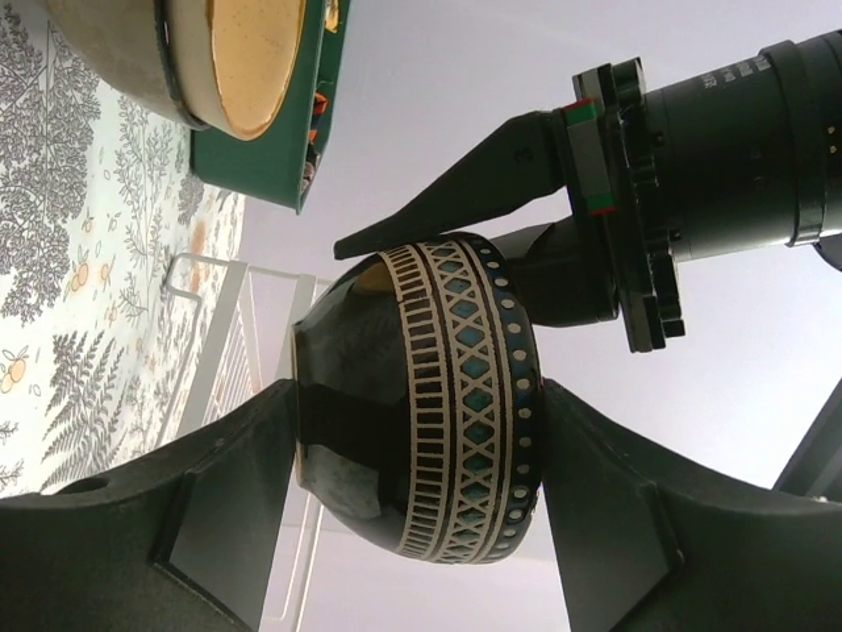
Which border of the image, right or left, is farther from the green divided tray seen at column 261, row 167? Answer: right
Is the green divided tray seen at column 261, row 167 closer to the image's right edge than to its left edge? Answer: no
